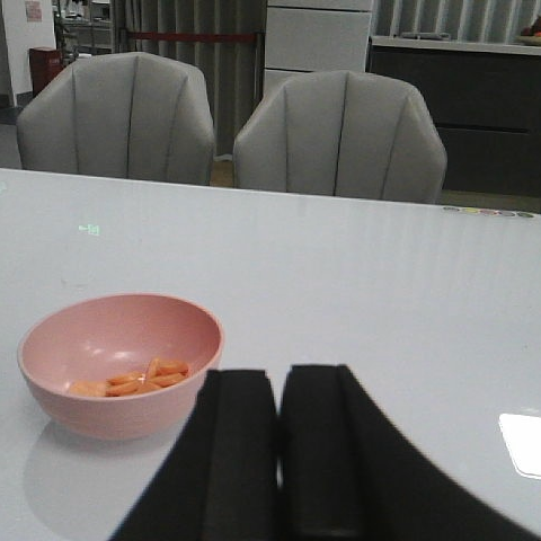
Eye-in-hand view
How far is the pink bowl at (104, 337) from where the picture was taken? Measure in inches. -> It's roughly 16.8 in from the lens.
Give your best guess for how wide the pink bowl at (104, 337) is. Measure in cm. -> 12.4 cm wide.
